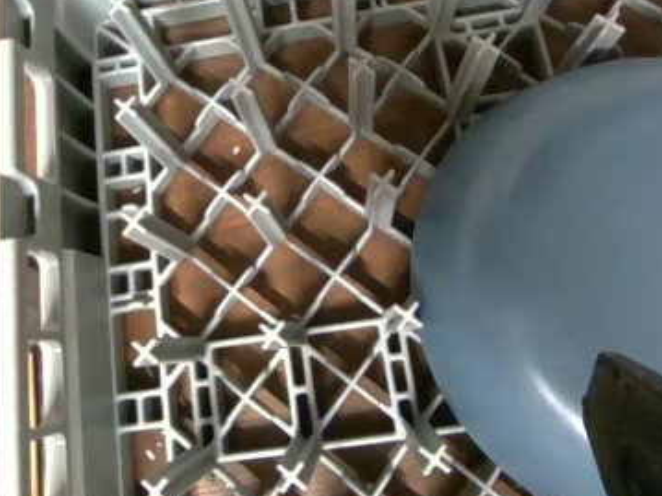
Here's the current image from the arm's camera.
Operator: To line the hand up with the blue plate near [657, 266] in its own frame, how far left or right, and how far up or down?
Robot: 135 mm to the right, 43 mm down
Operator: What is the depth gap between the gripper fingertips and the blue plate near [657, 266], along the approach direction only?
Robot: 112 mm
